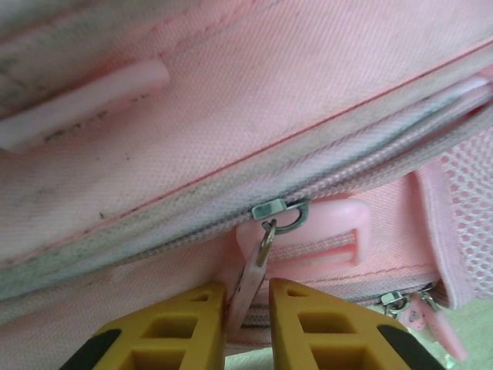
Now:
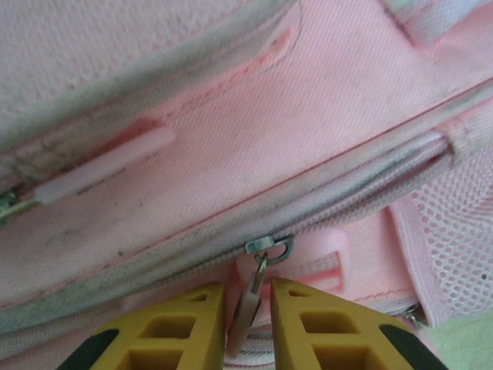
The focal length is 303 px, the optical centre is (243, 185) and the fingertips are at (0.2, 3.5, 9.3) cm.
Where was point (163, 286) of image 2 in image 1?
[156, 255]
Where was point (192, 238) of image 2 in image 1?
[189, 198]
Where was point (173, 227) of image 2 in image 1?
[166, 185]
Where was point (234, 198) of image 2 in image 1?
[239, 150]
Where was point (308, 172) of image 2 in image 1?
[328, 121]
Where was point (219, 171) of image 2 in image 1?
[222, 118]
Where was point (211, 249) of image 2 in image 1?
[212, 212]
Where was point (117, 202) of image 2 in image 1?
[99, 156]
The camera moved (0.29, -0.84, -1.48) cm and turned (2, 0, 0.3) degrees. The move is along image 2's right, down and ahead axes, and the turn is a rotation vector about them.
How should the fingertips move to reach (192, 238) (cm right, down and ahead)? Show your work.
Match in image 1: (189, 198)
Lens distortion: small
Without the rotation = (189, 198) rotated by (-2, 0, -0.3) degrees = (189, 209)
Parallax in y = 209 - 238 = -29 px
Pixels from centre = 209 - 185 = 24 px
Depth = (focal length · move down - pixels from centre · move ahead) / parallax = (303 · (-0.84) - 24 · (-1.48)) / (-29) = (-254.52 - (-35.52)) / (-29) = -219 / (-29) = 7.6 cm
Right of the camera = (x - centre x) · depth / focal length = (192 - 243) · 7.6 / 303 = -1.3 cm
Down from the camera = (y - centre y) · depth / focal length = (238 - 185) · 7.6 / 303 = 1.3 cm
From the fingertips = (right, down, depth) - fingertips = (-1.3, 1.3, 7.6) - (0.2, 3.5, 9.3) = (-1.5, -2.2, -1.7) cm
Between the fingers? no
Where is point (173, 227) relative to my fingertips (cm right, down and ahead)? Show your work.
Match in image 1: (166, 185)
Lens distortion: small
Without the rotation = (166, 185) rotated by (-2, 0, -0.3) degrees = (166, 196)
Parallax in y = 196 - 227 = -31 px
Pixels from centre = 196 - 185 = 11 px
Depth = (focal length · move down - pixels from centre · move ahead) / parallax = (303 · (-0.84) - 11 · (-1.48)) / (-31) = (-254.52 - (-16.28)) / (-31) = -238.24 / (-31) = 7.7 cm
Right of the camera = (x - centre x) · depth / focal length = (173 - 243) · 7.7 / 303 = -1.8 cm
Down from the camera = (y - centre y) · depth / focal length = (227 - 185) · 7.7 / 303 = 1.1 cm
From the fingertips = (right, down, depth) - fingertips = (-1.8, 1.1, 7.7) - (0.2, 3.5, 9.3) = (-2.0, -2.4, -1.6) cm
Between the fingers? no
